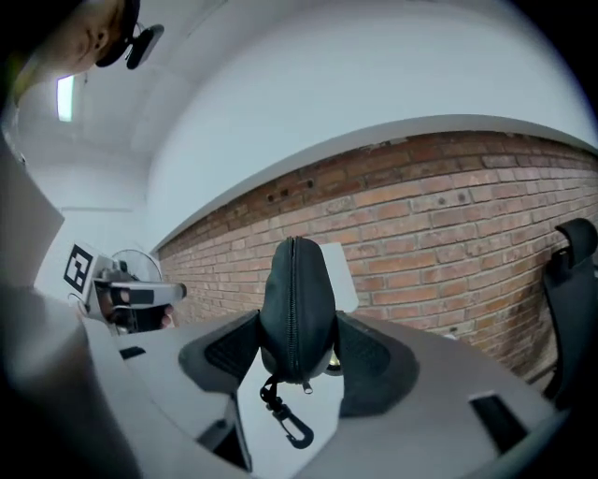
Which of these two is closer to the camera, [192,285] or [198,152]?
[198,152]

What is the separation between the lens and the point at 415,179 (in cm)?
36.3

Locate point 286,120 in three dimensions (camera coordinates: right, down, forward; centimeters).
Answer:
(-4.0, -42.2, 40.4)

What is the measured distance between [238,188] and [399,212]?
62.4 cm

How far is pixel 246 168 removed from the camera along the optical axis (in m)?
0.49

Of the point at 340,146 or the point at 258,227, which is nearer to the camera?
the point at 340,146

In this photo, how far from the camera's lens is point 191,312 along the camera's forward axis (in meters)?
1.12

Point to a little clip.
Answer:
[290,423]

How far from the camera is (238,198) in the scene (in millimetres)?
711

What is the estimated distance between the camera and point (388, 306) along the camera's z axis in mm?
417

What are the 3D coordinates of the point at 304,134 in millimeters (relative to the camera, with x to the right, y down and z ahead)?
(19, -335, 382)

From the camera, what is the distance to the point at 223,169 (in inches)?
21.82

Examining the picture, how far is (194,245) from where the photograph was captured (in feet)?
3.17

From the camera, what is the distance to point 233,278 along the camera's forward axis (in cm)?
75.7

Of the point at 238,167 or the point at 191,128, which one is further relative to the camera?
the point at 191,128

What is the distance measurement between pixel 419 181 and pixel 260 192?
643mm

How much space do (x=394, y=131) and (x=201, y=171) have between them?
2.933 feet

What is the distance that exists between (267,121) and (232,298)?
3.013ft
